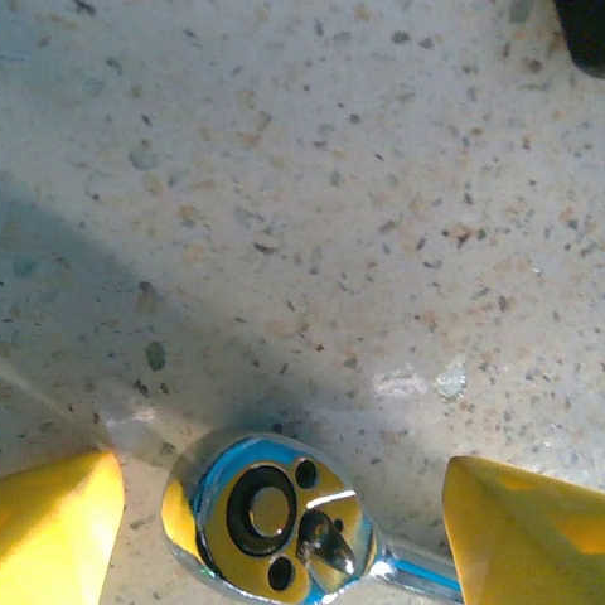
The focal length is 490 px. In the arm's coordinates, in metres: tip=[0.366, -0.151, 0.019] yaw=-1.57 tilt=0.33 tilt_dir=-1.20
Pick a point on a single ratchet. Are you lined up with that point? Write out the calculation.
Single ratchet: pixel (271, 511)
Going straight down, the gripper lands at: (280, 482)
Error right in the picture ≈ -0.004 m
Error up in the picture ≈ 0.001 m
Picture right, in the arm's axes = (cos(yaw), sin(yaw)) = (cos(-1.57), sin(-1.57)) = (0.001, -1.000)
Picture up, in the arm's axes = (-sin(yaw), cos(yaw)) = (1.000, 0.001)
Move = error right × picture right + error up × picture up = -0.004 × (0.001, -1.000) + 0.001 × (1.000, 0.001) = (0.001, 0.004) m
Target = tip + move = (0.366, -0.151) + (0.001, 0.004) = (0.367, -0.147) m
Distance to move = √(0.001² + 0.004²) = 0.004 m
Lined up (within 0.02 m)? 0.004 < 0.02, so yes
